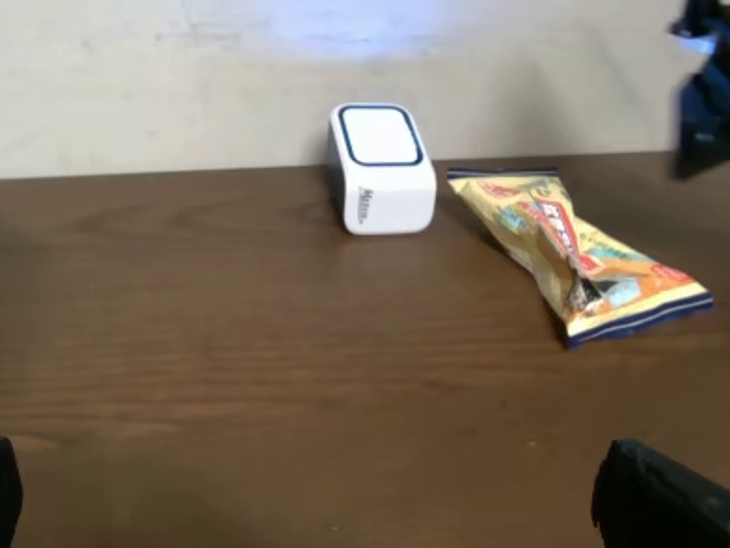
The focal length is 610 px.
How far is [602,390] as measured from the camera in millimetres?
452

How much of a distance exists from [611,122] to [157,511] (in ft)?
2.270

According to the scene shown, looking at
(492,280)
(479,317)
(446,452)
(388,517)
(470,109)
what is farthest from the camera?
(470,109)

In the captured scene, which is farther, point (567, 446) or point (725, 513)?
point (567, 446)

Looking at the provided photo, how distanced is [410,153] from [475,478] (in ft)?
1.006

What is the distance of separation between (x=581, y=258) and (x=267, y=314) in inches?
10.42

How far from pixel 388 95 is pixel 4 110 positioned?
0.388 meters

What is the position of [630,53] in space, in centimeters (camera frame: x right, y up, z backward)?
(30.5, 25.6, -72.4)

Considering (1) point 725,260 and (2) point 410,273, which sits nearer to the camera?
(2) point 410,273

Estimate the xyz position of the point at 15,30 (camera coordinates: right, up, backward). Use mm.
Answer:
(-313, 218, -505)

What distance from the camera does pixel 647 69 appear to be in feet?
2.446

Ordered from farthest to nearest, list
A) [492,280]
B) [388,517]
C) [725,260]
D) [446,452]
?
[725,260]
[492,280]
[446,452]
[388,517]

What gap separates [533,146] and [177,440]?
1.879ft

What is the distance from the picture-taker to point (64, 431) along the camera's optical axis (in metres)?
0.351

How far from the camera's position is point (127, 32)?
21.16 inches

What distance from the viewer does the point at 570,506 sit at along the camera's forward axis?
1.209 ft

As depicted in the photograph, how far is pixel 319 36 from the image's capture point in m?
0.597

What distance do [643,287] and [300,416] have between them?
30.1 centimetres

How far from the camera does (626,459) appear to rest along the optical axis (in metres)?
0.092

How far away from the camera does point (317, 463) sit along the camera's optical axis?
14.33 inches

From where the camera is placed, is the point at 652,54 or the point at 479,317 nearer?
the point at 479,317

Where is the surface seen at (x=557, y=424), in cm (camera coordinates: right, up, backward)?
(12.6, -9.9, -41.8)

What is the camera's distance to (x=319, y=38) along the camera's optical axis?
1.963ft
